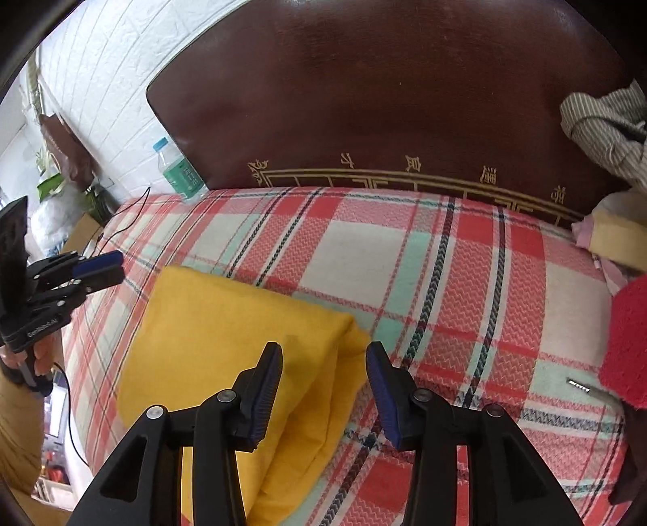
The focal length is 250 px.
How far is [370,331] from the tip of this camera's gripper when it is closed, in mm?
59

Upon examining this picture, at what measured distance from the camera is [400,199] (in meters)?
0.24

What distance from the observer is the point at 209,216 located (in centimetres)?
35.8

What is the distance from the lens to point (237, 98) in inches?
8.82

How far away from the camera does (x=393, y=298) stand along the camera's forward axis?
0.18 m

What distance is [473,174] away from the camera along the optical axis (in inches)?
7.47

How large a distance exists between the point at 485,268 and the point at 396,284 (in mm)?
74

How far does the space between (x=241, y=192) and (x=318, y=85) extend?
0.23 m

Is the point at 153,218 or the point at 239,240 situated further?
the point at 153,218

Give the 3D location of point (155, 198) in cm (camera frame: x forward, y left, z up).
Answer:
(57.4, 48.9, 24.3)

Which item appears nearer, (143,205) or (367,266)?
(367,266)

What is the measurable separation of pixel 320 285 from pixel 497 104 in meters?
0.22

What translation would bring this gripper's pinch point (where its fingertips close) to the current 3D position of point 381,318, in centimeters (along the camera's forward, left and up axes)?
(5.1, -4.1, 1.0)

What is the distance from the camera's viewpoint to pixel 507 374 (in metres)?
0.12

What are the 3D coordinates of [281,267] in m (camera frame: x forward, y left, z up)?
(0.241, 0.042, 0.015)

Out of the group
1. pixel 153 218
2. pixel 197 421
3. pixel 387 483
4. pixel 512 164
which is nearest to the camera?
pixel 197 421

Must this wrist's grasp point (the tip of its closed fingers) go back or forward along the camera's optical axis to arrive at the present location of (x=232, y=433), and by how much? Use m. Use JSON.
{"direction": "back", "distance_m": 0.068}

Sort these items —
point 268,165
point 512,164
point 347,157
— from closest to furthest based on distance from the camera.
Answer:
point 512,164
point 347,157
point 268,165

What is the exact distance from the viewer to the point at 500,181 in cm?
17.7

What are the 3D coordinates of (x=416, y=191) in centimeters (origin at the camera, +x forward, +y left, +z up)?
(24.4, -9.9, 9.8)

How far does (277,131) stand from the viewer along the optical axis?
0.26m

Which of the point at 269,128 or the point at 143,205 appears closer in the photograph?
the point at 269,128

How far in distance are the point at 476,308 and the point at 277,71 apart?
276 millimetres

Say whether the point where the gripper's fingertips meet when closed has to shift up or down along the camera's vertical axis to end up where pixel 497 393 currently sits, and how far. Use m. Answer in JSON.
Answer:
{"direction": "down", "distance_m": 0.035}

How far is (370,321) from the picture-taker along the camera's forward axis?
0.18m

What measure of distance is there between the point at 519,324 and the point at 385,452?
127 mm

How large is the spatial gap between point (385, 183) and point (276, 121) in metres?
0.14
